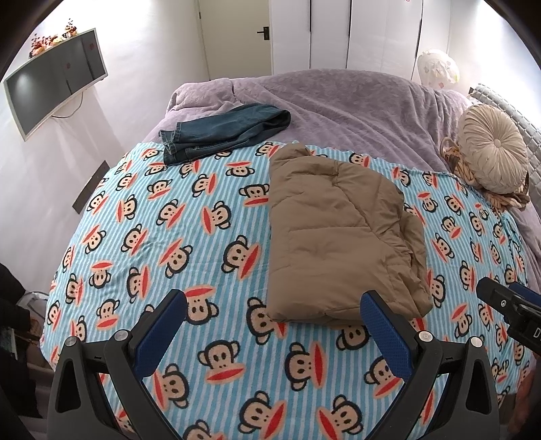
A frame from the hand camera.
Query: what is distance of the monkey blanket located at (x=176, y=257) to the camera
Result: It's 396 mm away.
Query: how far away is the surface at (x=111, y=167) from the camera in this shot
Result: 1185 mm.
Query: Between the surface at (x=169, y=351) and the surface at (x=275, y=396), which is at greater depth?
Result: The surface at (x=169, y=351) is farther.
